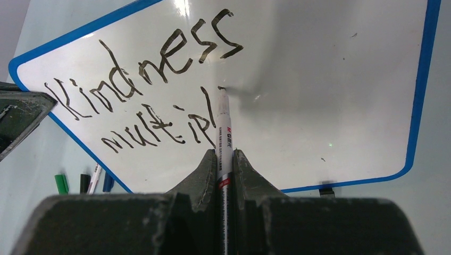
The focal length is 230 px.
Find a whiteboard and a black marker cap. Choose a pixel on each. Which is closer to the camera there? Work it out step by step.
Whiteboard: at (318, 62), depth ≈ 14.7 cm
Black marker cap: at (85, 177), depth ≈ 36.6 cm
Depths: 14.7 < 36.6
Closer: whiteboard
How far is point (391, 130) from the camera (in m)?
0.173
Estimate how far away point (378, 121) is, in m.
0.169
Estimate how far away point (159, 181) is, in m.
0.254
